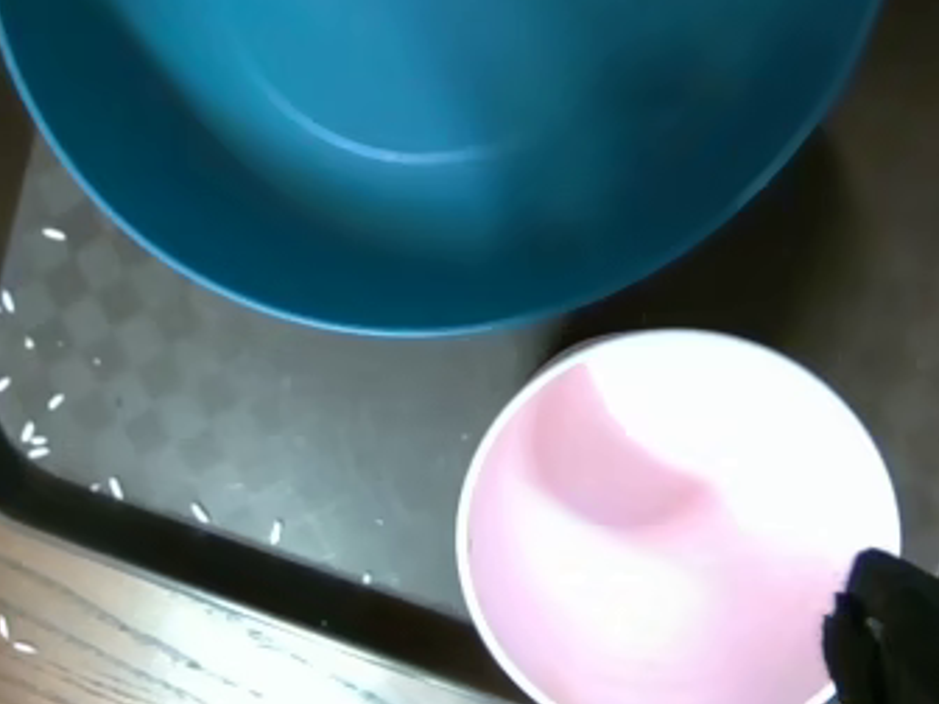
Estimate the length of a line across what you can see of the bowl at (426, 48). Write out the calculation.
Actual span: about 18.3 cm
Opposite edges: (12, 72), (848, 72)
Apparent span = 848 - 12 = 836 px
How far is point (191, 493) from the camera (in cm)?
26.5
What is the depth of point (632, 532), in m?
0.240
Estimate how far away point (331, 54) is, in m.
0.247
